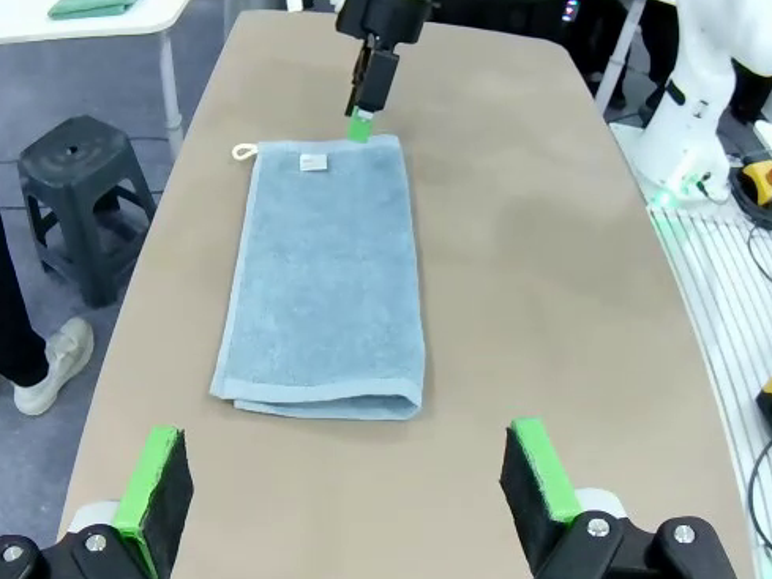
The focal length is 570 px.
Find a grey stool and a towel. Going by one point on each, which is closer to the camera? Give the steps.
Grey stool: pixel (71, 171), depth ≈ 129.6 cm
Towel: pixel (324, 341), depth ≈ 50.7 cm
Depths: 50.7 < 129.6
Answer: towel
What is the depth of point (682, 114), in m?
0.814
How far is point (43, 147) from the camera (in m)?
1.349
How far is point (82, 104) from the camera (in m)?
2.223
